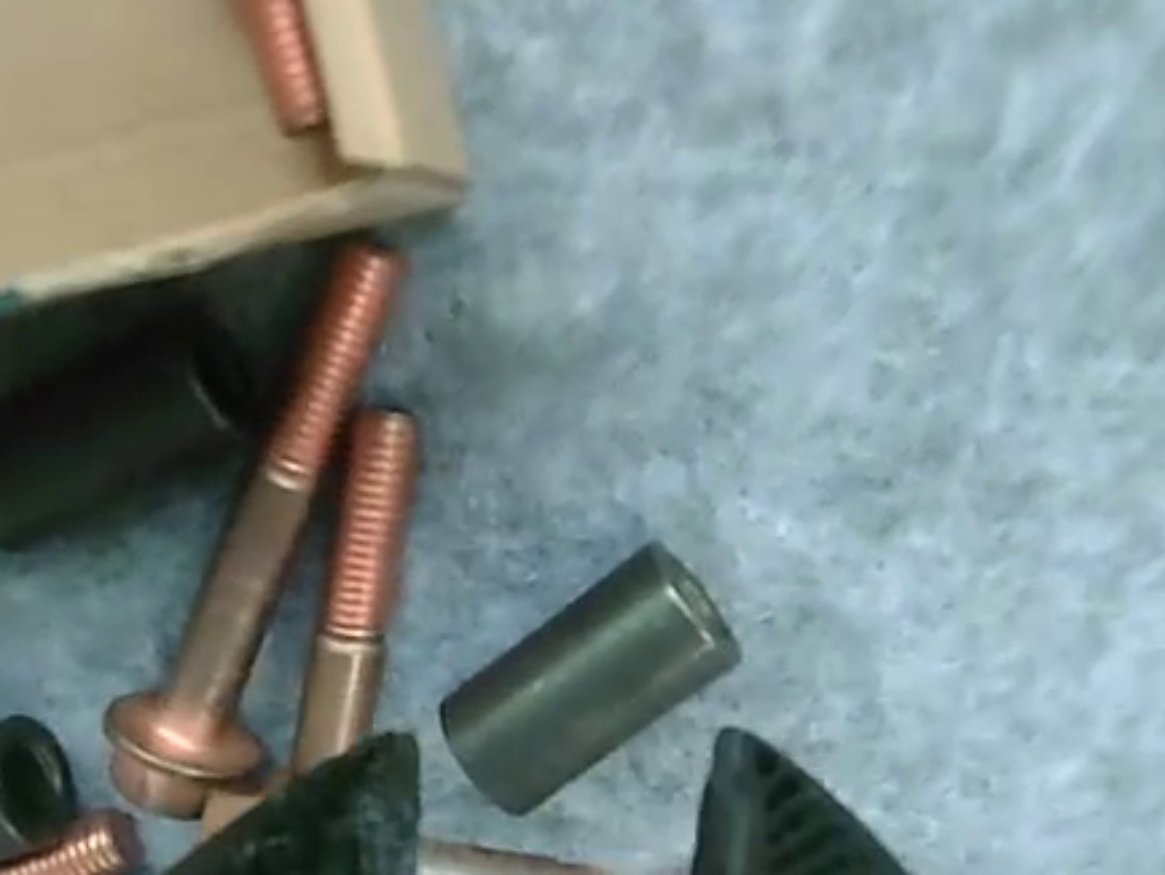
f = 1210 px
width of the short sleeve at (586, 677)?
Answer:
Best guess: 1.7 centimetres.
Please estimate the real-world length of the short sleeve at (586, 677), taking its longest visible dimension.
Answer:
I'd guess 3.7 centimetres.
how far between the wall-side sleeve at (89, 449) and the paired bolts at (267, 530)
Answer:
2.3 centimetres
